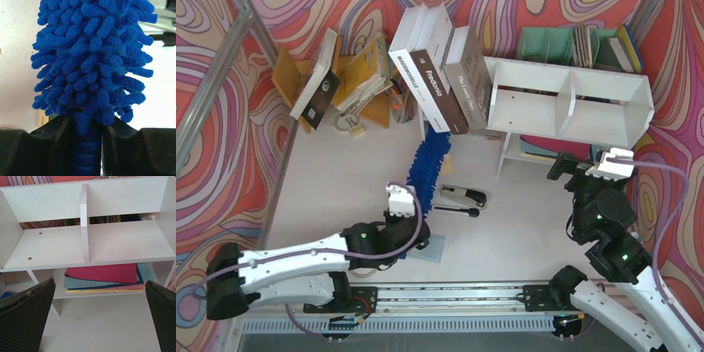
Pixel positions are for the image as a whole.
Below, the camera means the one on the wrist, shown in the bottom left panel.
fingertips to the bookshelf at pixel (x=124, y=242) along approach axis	17.8 cm.
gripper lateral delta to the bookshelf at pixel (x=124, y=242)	Right 5.3 cm.
